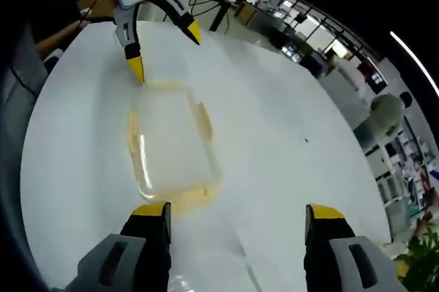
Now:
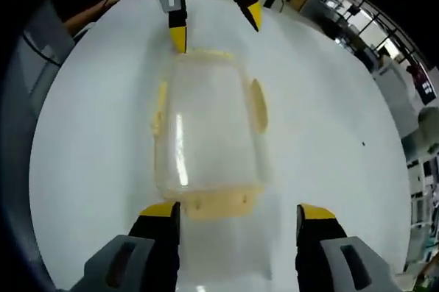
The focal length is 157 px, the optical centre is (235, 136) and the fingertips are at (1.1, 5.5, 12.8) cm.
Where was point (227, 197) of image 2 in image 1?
[192, 192]
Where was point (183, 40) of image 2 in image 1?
[140, 69]
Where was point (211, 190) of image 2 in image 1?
[176, 189]
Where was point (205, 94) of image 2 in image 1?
[163, 117]
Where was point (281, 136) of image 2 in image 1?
[226, 142]
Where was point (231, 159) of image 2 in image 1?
[188, 165]
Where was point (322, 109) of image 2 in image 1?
[262, 118]
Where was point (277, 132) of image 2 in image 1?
[222, 139]
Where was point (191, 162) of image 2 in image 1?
[155, 170]
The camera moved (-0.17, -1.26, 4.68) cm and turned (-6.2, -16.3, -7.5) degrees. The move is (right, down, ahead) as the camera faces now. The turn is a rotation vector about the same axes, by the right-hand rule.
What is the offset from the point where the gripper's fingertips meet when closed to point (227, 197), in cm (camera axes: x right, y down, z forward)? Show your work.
Same point in image 1: (192, 192)
Lens distortion: small
Corrected for the turn = (192, 192) rotated by (6.2, 16.3, 7.5) degrees = (233, 169)
Shift in y = 169 - 197 = -28 px
Pixels from centre = 169 - 136 = 33 px
Depth = (focal length × move down - pixels from centre × move ahead) / shift = (157 × (-1.26) - 33 × 4.68) / (-28) = (-197.82 - 154.44) / (-28) = -352.26 / (-28) = 12.6 cm
Right of the camera ≈ -0.6 cm
Down from the camera ≈ 5.2 cm
From the fingertips = (right, down, depth) - fingertips = (-0.6, 5.2, 12.6) - (1.1, 5.5, 12.8) = (-1.7, -0.3, -0.2) cm
Between the fingers? yes
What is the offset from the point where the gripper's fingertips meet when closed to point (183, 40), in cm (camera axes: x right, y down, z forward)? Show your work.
Same point in image 1: (140, 69)
Lens distortion: too large to triangulate
Depth by eye ≈ 15.9 cm
Right of the camera ≈ -6.4 cm
Down from the camera ≈ -12.0 cm
From the fingertips = (right, down, depth) - fingertips = (-6.4, -12.0, 15.9) - (1.1, 5.5, 12.8) = (-7.5, -17.5, 3.1) cm
Between the fingers? no
